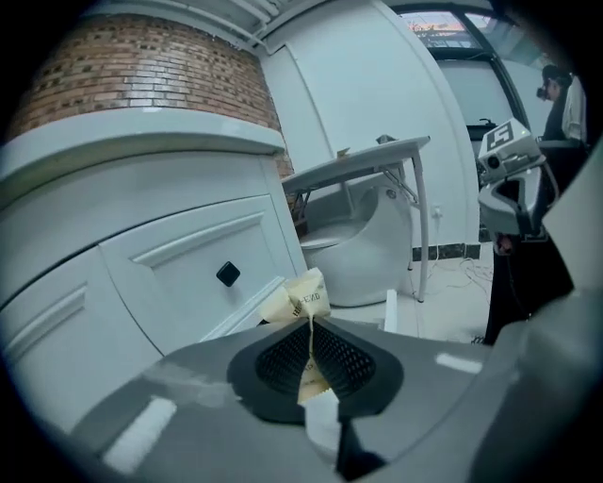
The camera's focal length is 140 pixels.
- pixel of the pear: No pear in this image.
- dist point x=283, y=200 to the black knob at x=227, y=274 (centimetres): 21
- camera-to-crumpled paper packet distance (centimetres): 12
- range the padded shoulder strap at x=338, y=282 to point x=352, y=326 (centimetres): Not in the image.
